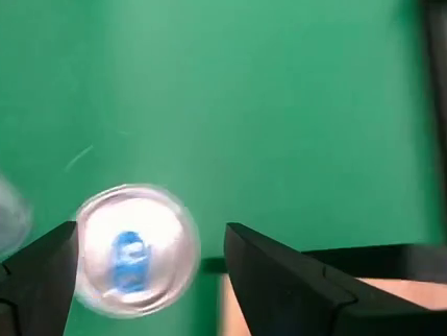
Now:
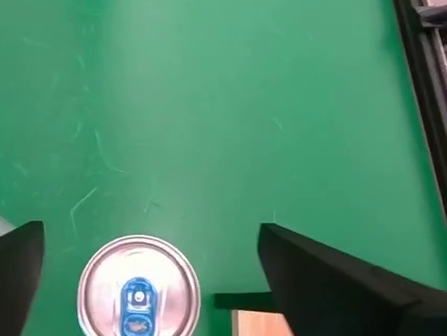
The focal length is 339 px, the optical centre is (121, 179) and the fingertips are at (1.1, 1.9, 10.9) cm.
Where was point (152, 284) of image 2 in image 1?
[146, 236]
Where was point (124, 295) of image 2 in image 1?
[117, 246]
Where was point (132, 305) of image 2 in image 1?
[124, 257]
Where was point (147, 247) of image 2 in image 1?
[144, 197]
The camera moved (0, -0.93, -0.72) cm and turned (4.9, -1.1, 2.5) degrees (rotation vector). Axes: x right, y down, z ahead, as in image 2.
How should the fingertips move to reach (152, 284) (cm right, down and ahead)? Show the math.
Match in image 1: (146, 236)
Lens distortion: small
Without the rotation = (146, 236) rotated by (-4.9, 1.1, -2.5) degrees = (156, 265)
Shift in y = 265 - 284 = -19 px
Pixels from centre = 265 - 179 = 86 px
Depth = (focal length * move down - pixels from centre * move ahead) / shift = (339 * (-0.93) - 86 * (-0.72)) / (-19) = (-315.27 - (-61.92)) / (-19) = -253.35 / (-19) = 13.3 cm
Right of the camera = (x - centre x) * depth / focal length = (152 - 121) * 13.3 / 339 = 1.2 cm
Down from the camera = (y - centre y) * depth / focal length = (284 - 179) * 13.3 / 339 = 4.1 cm
From the fingertips = (right, down, depth) - fingertips = (1.2, 4.1, 13.3) - (1.1, 1.9, 10.9) = (0.1, 2.2, 2.4) cm
Between the fingers? no
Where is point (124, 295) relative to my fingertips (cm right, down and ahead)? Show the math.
Match in image 1: (117, 246)
Lens distortion: small
Without the rotation = (117, 246) rotated by (-4.9, 1.1, -2.5) degrees = (127, 277)
Shift in y = 277 - 295 = -18 px
Pixels from centre = 277 - 179 = 98 px
Depth = (focal length * move down - pixels from centre * move ahead) / shift = (339 * (-0.93) - 98 * (-0.72)) / (-18) = (-315.27 - (-70.56)) / (-18) = -244.71 / (-18) = 13.6 cm
Right of the camera = (x - centre x) * depth / focal length = (124 - 121) * 13.6 / 339 = 0.1 cm
Down from the camera = (y - centre y) * depth / focal length = (295 - 179) * 13.6 / 339 = 4.7 cm
From the fingertips = (right, down, depth) - fingertips = (0.1, 4.7, 13.6) - (1.1, 1.9, 10.9) = (-1.0, 2.8, 2.7) cm
Between the fingers? no
